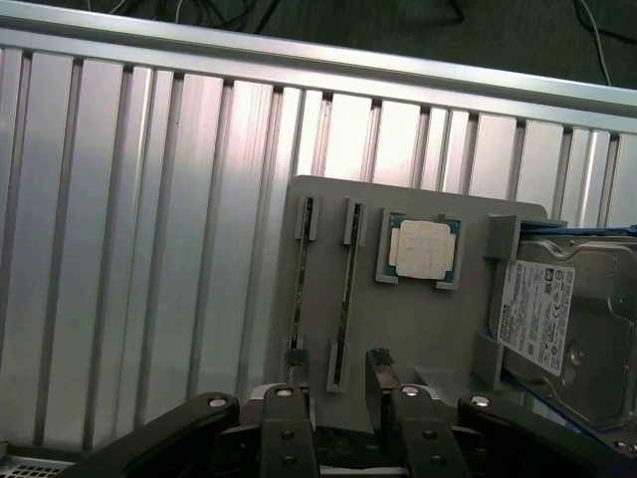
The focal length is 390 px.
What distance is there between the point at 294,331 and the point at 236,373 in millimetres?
68

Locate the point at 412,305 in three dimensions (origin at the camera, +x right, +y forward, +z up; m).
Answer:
(0.075, 0.308, -0.048)

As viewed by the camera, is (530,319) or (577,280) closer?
(577,280)

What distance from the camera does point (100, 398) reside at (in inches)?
12.45

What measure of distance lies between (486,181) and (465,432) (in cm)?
26.1

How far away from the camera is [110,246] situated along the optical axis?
0.314 meters

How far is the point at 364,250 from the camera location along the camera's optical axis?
0.305 metres

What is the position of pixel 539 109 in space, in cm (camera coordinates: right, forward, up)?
(18.2, 31.8, 11.0)

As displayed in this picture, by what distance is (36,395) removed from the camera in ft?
1.032

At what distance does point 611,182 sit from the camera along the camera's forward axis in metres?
0.322

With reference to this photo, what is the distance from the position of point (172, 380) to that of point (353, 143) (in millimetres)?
242

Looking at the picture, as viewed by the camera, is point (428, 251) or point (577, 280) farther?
point (428, 251)

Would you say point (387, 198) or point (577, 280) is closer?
point (577, 280)

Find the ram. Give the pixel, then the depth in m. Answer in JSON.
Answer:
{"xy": [344, 290], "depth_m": 0.302}

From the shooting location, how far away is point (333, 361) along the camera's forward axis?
0.960 feet

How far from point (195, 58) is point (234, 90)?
4.0cm

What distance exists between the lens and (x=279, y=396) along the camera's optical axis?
103 millimetres

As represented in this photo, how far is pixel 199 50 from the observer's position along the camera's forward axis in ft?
1.024
